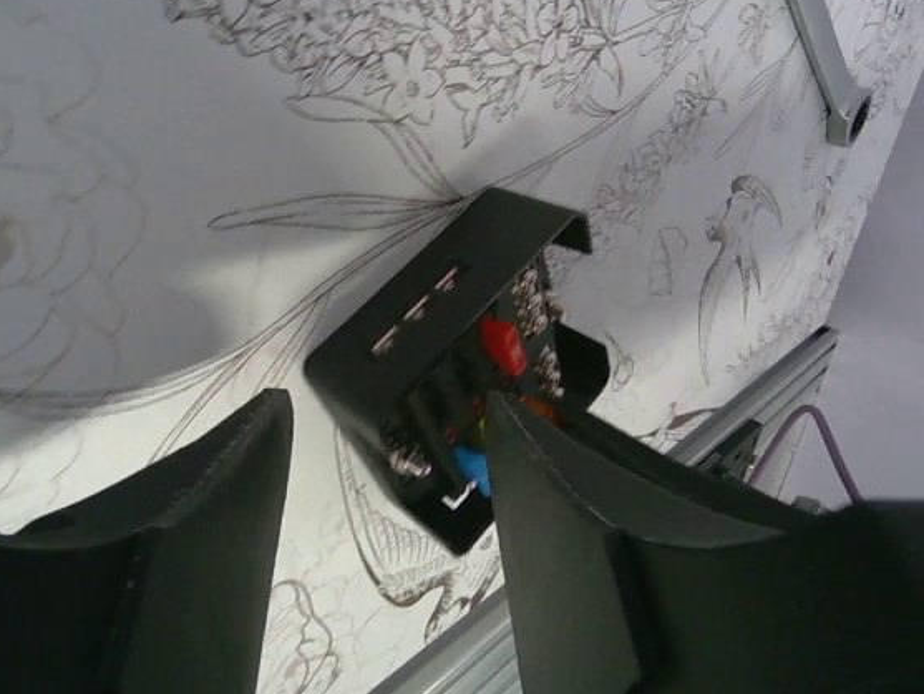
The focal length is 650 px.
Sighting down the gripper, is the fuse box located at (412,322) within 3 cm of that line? yes
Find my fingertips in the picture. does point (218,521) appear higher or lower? In the picture, point (218,521) appears lower than the fingertips.
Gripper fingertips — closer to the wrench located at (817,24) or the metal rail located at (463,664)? It's the metal rail that's closer.
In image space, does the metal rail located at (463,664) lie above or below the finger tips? The metal rail located at (463,664) appears below the finger tips in the image.
